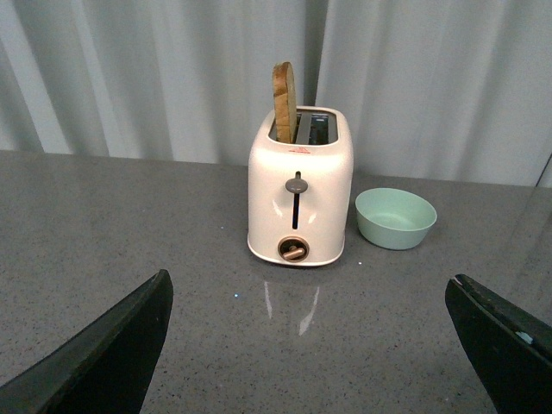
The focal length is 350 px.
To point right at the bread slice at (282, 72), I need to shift 0.0cm left and 0.8cm up.
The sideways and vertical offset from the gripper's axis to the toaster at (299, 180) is 1.7cm right and 8.7cm down.
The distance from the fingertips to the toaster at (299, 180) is 27.4cm.
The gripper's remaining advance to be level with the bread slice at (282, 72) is 36.1cm.
